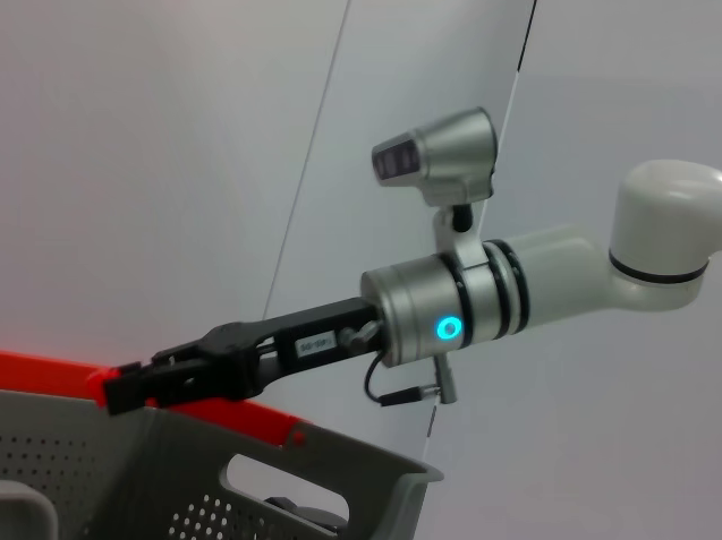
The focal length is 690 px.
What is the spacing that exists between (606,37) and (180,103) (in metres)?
0.675

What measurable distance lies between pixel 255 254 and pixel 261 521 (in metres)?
0.229

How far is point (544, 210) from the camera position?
94.2 centimetres

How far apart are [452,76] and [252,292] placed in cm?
40.9

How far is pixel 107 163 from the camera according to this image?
0.472 meters

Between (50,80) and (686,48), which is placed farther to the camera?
(686,48)

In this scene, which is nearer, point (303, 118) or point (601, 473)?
point (303, 118)

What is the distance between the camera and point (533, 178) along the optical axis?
0.959m

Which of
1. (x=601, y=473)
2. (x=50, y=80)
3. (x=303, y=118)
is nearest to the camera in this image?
(x=50, y=80)

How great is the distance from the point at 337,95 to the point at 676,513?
1.973 ft

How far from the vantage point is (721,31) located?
0.896 meters

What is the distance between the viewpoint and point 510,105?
3.269 feet

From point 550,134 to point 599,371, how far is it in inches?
13.04

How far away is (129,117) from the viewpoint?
48.0 cm

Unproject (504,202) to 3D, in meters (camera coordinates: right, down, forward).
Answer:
(0.201, -0.095, 0.969)

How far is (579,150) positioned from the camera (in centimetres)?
94.0

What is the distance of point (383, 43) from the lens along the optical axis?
0.721m

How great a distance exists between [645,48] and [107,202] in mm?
758

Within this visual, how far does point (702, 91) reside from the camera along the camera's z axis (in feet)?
2.917

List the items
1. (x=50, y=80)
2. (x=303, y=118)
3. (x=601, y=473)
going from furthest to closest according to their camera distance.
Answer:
(x=601, y=473), (x=303, y=118), (x=50, y=80)

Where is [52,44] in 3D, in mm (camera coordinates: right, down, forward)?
(-189, -138, 426)

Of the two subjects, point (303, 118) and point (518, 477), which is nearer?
point (303, 118)

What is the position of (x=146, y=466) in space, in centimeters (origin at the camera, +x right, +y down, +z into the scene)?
(-16.0, 14.7, 51.6)
